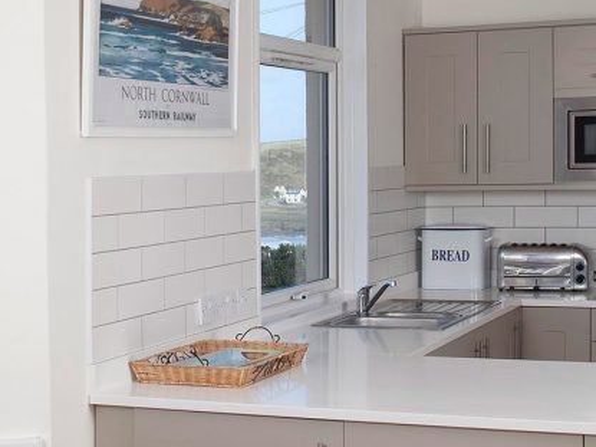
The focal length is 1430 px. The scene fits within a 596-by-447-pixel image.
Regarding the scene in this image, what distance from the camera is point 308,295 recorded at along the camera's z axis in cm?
566

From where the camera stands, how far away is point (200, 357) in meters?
4.22

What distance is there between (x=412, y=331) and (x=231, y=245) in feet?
2.63

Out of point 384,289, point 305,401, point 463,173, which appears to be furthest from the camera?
point 463,173

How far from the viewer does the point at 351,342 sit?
4867 mm

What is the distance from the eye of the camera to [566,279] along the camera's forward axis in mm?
6457

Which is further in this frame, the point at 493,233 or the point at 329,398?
the point at 493,233

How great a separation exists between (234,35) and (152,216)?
0.76 meters

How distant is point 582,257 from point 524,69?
878mm

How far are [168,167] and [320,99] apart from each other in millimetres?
1750

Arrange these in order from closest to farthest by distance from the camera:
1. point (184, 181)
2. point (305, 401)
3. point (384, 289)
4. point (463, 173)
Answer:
point (305, 401) < point (184, 181) < point (384, 289) < point (463, 173)

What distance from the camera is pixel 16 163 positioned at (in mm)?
3632

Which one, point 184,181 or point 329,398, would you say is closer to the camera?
point 329,398

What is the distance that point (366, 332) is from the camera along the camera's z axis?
513cm

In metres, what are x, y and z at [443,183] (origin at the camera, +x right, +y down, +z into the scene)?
(0.66, -0.18, 6.58)

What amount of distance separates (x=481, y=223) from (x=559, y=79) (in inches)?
32.9

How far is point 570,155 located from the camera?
6440 millimetres

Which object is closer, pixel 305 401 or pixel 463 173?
pixel 305 401

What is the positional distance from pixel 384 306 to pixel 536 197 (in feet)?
4.40

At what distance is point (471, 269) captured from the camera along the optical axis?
21.6 feet

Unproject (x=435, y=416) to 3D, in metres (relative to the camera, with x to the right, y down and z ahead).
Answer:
(0.33, 0.47, 3.47)

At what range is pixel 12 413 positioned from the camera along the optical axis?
3642 millimetres

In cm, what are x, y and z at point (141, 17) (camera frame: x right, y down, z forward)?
(-45, -58, 409)
